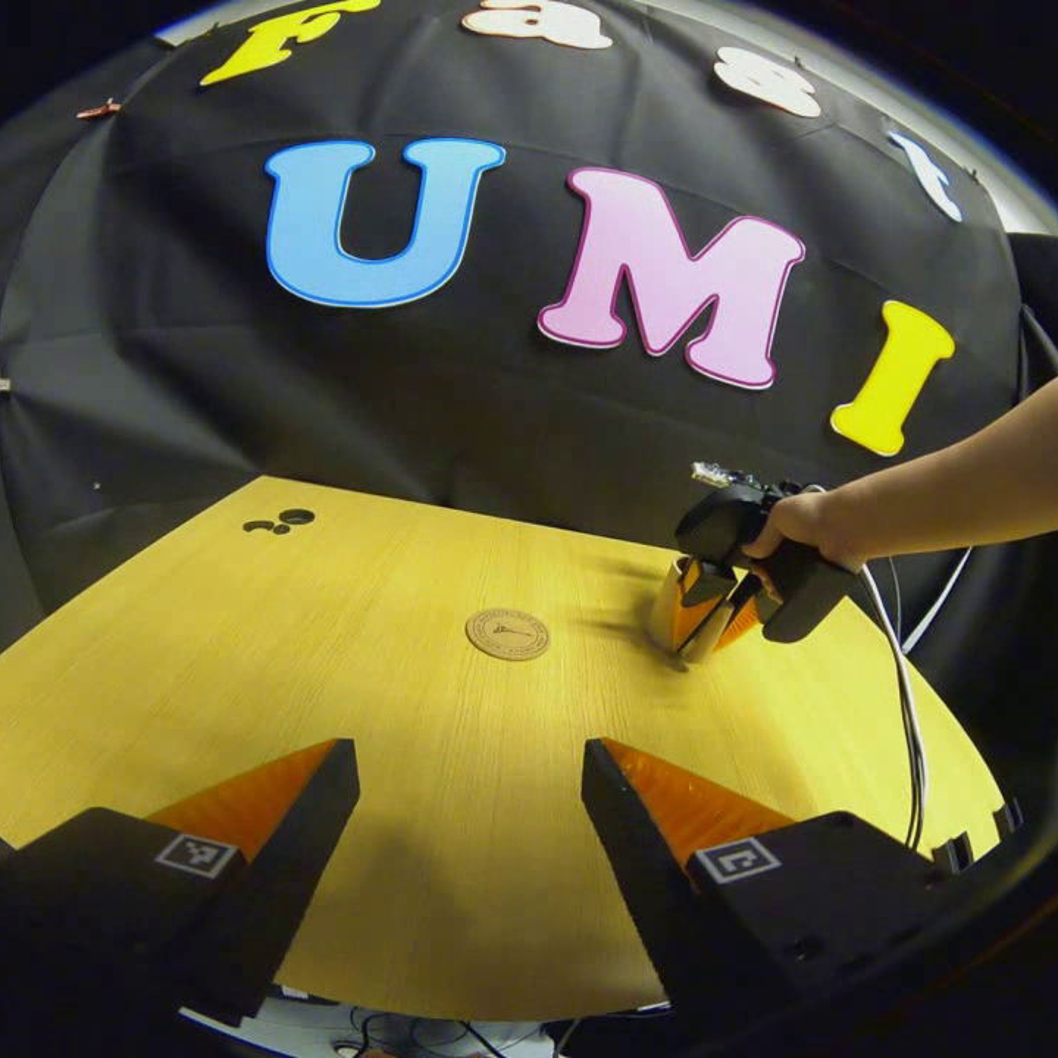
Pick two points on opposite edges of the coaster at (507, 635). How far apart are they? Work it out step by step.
Real size ~ 9.0 cm
Opposite edges: (466, 635), (550, 635)
Size in the image = 550 - 466 = 84 px
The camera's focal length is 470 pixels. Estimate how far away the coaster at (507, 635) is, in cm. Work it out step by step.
Distance from the camera = focal length * real size / size in the image = 470 * 9.0 / 84 = 50.4 cm
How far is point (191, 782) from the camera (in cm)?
23.1
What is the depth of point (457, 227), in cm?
47.1
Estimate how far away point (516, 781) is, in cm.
29.9
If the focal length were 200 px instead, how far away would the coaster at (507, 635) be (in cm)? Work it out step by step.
Distance from the camera = focal length * real size / size in the image = 200 * 9.0 / 84 = 21.4 cm
